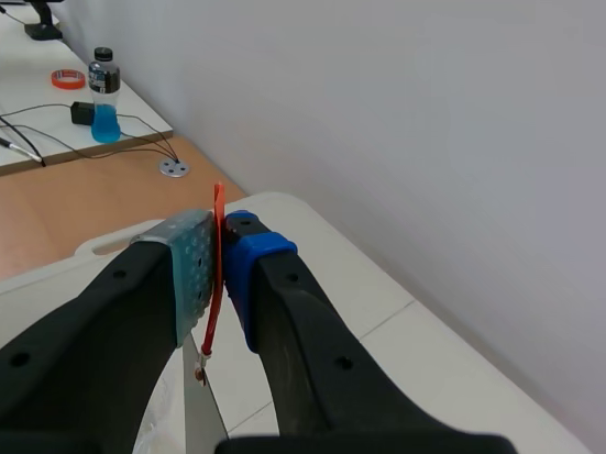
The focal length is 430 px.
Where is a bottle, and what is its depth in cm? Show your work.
Position in the image: (103, 72)
Opposite edges: (103, 47), (105, 142)
Apparent size = sqrt((105 - 103)^2 + (142 - 47)^2) = 95 px
Real size ≈ 22.4 cm
Distance = focal length * real size / apparent size = 430 * 22.4 / 95 = 101.4 cm
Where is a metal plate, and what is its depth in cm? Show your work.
Position in the image: (174, 169)
Opposite edges: (159, 165), (189, 171)
Apparent size = sqrt((189 - 159)^2 + (171 - 165)^2) = 31 px
Real size ≈ 7.4 cm
Distance = focal length * real size / apparent size = 430 * 7.4 / 31 = 102.6 cm
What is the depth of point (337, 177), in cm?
80.6
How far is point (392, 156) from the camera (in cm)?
70.2
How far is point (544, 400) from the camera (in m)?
0.632
